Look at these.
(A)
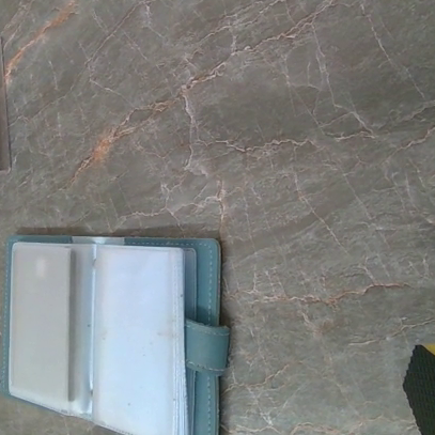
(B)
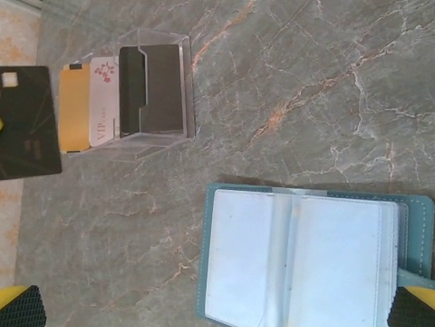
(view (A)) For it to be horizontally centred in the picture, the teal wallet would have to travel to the right.
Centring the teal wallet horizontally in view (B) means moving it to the left.
